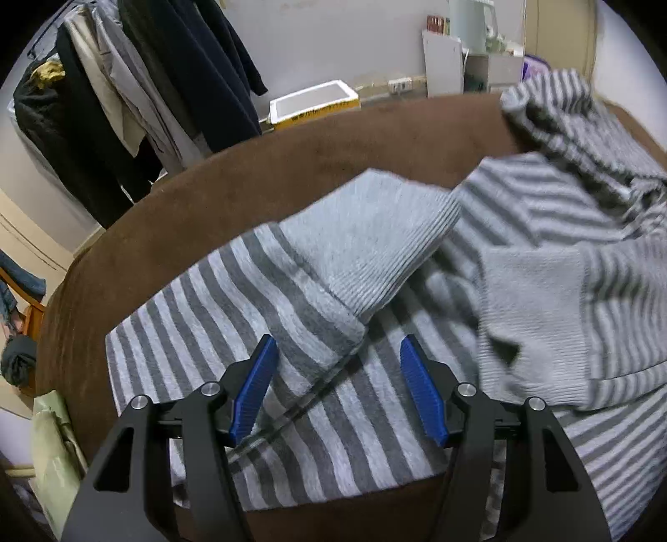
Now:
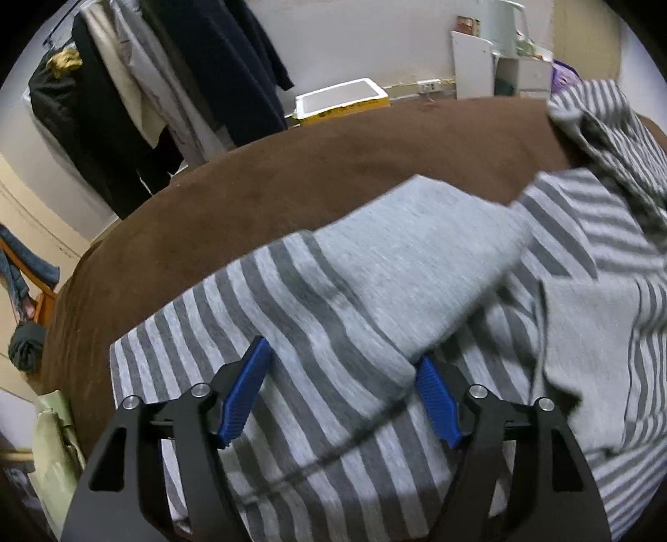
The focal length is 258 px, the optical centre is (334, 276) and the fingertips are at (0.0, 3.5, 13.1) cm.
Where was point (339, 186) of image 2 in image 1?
[303, 183]
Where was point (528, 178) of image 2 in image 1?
[474, 165]
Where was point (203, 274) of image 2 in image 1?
[188, 265]
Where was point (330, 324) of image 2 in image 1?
[292, 295]
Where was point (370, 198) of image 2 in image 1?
[327, 192]
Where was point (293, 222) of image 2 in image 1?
[263, 216]
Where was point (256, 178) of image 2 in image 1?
[232, 181]
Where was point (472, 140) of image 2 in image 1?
[424, 135]
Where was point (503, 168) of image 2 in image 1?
[451, 158]
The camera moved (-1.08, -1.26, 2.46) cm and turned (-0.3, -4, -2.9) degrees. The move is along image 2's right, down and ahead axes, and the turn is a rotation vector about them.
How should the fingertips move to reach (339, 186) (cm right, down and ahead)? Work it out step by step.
Match in image 1: (303, 183)
Lens distortion: too large to triangulate
Estimated depth ≈ 16.5 cm
Right of the camera ≈ 0.3 cm
Down from the camera ≈ -6.0 cm
Offset = (right, down, depth) − fingertips = (0.3, -6.0, 16.5) − (0.0, 3.5, 13.1) = (0.3, -9.5, 3.4) cm
Between the fingers? no
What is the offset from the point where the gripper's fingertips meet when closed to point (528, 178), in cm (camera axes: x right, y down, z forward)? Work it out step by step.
Match in image 1: (474, 165)
Lens distortion: too large to triangulate
Estimated depth ≈ 13.7 cm
Right of the camera ≈ 14.0 cm
Down from the camera ≈ -7.1 cm
Offset = (right, down, depth) − fingertips = (14.0, -7.1, 13.7) − (0.0, 3.5, 13.1) = (14.0, -10.6, 0.6) cm
Between the fingers? no
